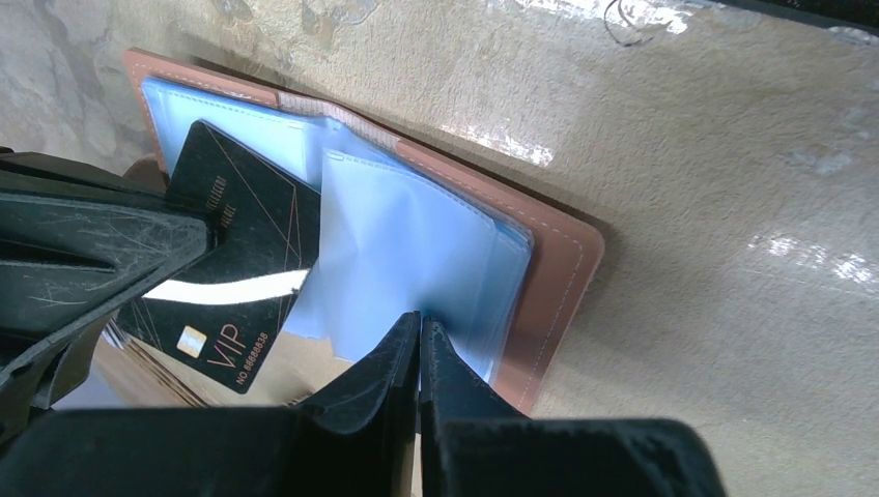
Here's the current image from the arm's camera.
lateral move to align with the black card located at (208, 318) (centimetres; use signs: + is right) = -7.6
